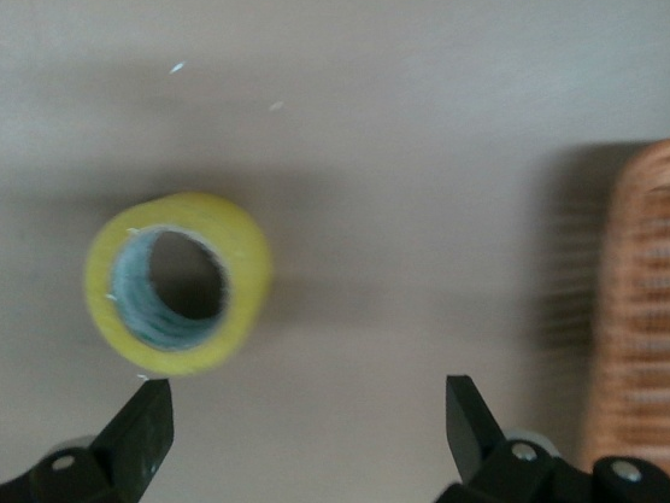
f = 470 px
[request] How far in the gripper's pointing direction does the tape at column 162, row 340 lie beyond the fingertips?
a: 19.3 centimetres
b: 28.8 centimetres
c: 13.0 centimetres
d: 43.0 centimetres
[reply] c
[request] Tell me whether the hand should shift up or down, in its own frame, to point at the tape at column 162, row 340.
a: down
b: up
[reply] a
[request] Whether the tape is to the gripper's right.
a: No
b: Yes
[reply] a
